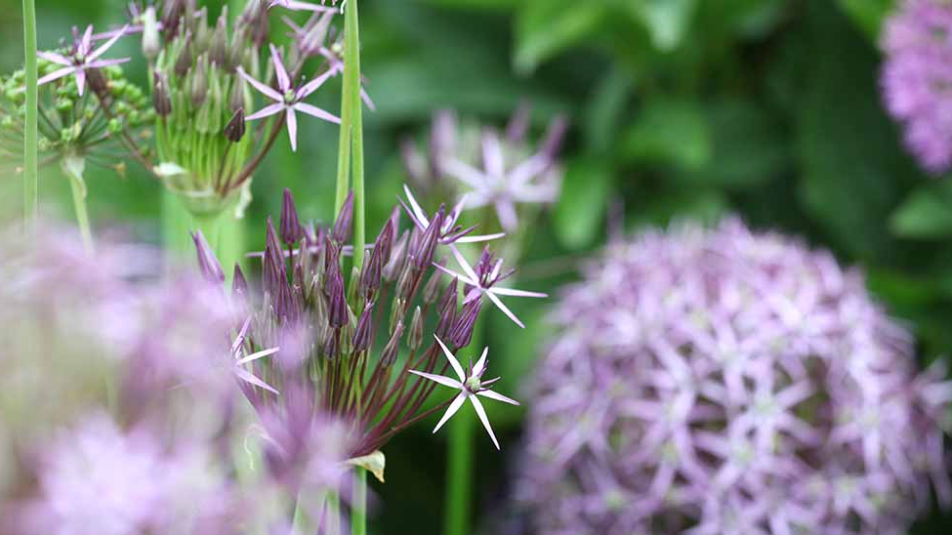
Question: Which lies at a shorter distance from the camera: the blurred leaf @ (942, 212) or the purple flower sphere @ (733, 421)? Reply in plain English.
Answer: Comparing the blurred leaf @ (942, 212) with the purple flower sphere @ (733, 421), the nearer to the camera is the purple flower sphere.

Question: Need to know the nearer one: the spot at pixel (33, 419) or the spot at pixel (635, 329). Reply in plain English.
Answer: Of the spot at pixel (33, 419) and the spot at pixel (635, 329), the shallower in depth is the spot at pixel (33, 419).

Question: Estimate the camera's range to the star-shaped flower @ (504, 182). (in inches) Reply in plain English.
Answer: Along the camera's viewing axis, the star-shaped flower @ (504, 182) is 25.1 inches out.

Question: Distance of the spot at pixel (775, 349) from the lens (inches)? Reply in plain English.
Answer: From the viewpoint of this photo, the spot at pixel (775, 349) is 26.0 inches away.

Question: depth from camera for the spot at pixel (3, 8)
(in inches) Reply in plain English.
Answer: In camera coordinates, the spot at pixel (3, 8) has a depth of 29.2 inches.

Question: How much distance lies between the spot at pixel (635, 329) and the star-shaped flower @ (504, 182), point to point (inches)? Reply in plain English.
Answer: The segment joining the spot at pixel (635, 329) and the star-shaped flower @ (504, 182) has a length of 3.1 inches.

